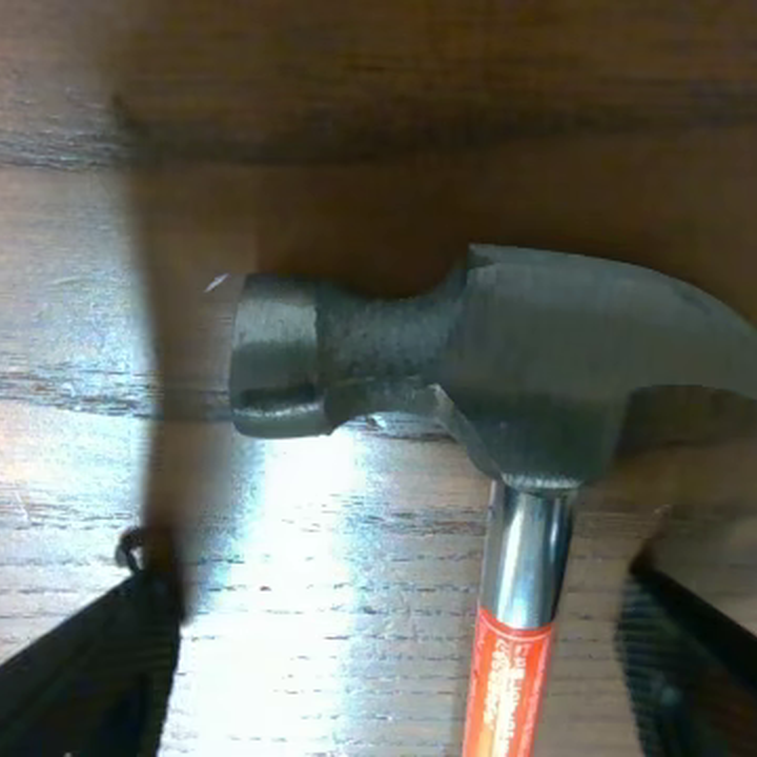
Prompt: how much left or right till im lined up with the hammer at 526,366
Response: 13 mm to the right

